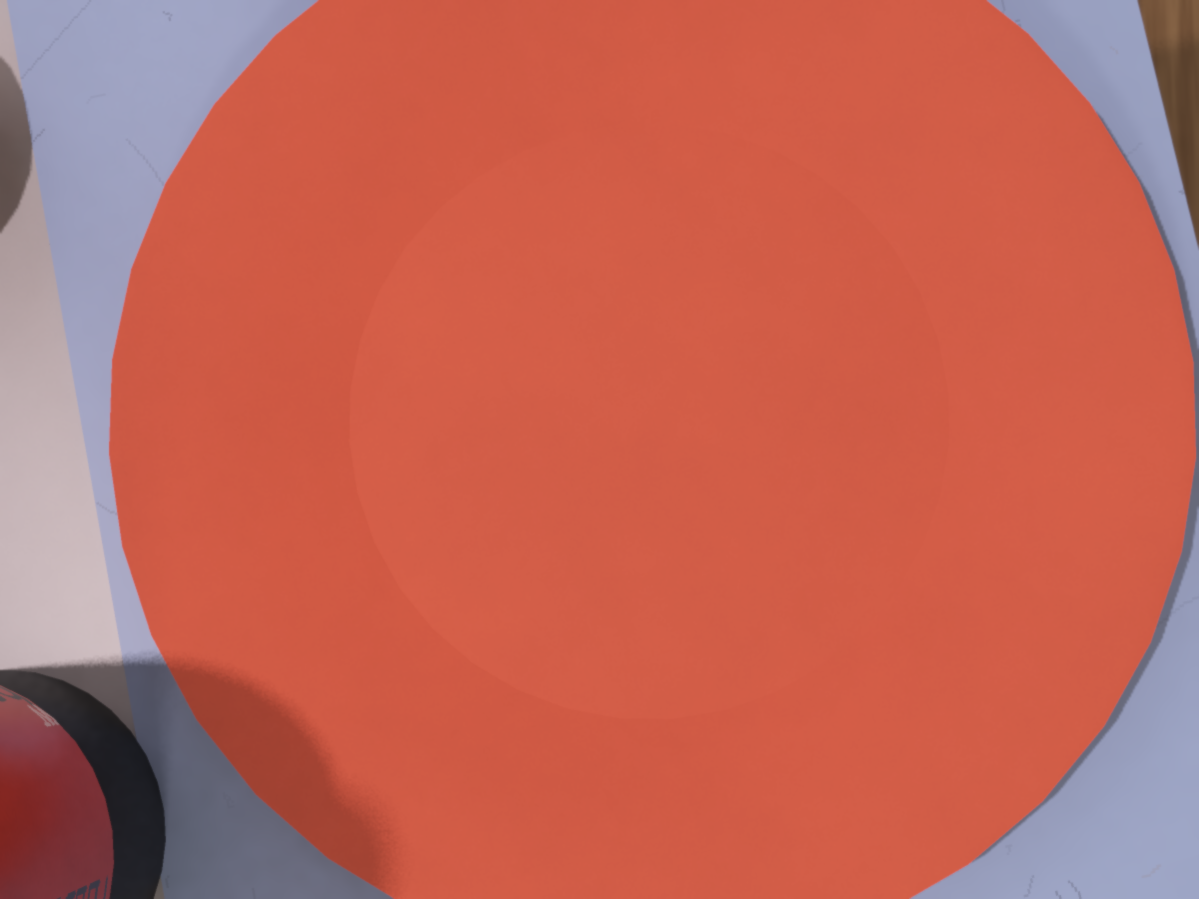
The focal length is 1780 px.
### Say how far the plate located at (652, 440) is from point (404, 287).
6.7cm.

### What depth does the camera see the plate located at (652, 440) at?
40.6cm.

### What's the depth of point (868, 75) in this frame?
40.5cm.

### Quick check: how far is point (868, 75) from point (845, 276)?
4.6cm.

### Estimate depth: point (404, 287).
41.1cm.

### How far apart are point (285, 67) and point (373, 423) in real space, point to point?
8.3cm.

